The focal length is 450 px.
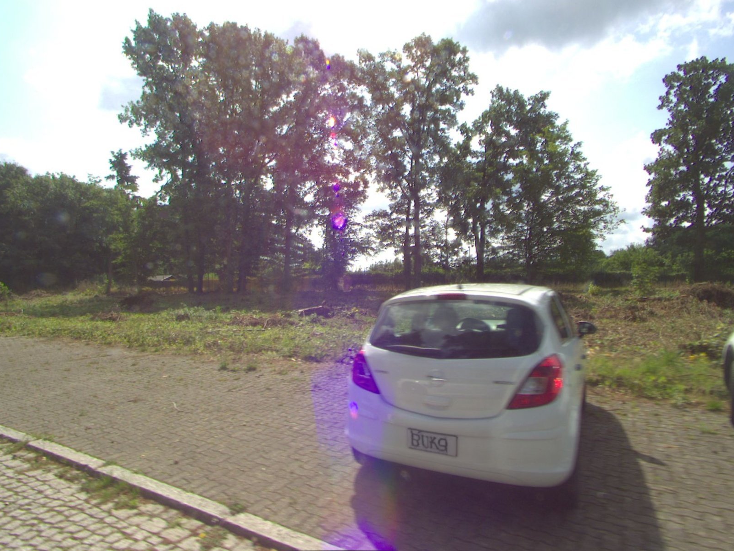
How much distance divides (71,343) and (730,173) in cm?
5528

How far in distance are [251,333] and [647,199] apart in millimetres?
52563

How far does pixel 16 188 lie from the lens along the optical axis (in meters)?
61.4

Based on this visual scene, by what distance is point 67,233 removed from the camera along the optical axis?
190ft

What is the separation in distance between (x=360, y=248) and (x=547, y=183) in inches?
711

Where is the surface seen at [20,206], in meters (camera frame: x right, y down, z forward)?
(-45.72, -8.74, 57.02)

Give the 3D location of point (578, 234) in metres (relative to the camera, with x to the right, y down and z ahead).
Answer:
(23.29, -4.32, 51.37)

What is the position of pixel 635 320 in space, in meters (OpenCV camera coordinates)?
(11.12, 1.82, 19.37)

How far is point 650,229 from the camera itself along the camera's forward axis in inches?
1874

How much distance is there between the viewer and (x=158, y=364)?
8390 millimetres

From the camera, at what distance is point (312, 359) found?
8.59m

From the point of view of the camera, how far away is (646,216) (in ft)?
158

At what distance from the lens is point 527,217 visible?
43.1m

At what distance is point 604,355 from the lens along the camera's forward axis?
7.48 m

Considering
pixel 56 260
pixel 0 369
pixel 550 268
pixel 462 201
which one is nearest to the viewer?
pixel 0 369

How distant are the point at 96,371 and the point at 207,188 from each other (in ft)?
130

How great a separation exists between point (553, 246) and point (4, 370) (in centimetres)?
4012

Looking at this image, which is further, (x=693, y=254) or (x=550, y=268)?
(x=693, y=254)

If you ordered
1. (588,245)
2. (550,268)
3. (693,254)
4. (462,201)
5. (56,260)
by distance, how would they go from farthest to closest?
(56,260) → (693,254) → (462,201) → (588,245) → (550,268)

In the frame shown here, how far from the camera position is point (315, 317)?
18.0 m

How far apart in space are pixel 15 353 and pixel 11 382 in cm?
385

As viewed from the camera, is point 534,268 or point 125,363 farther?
point 534,268

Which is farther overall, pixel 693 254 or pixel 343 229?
pixel 693 254
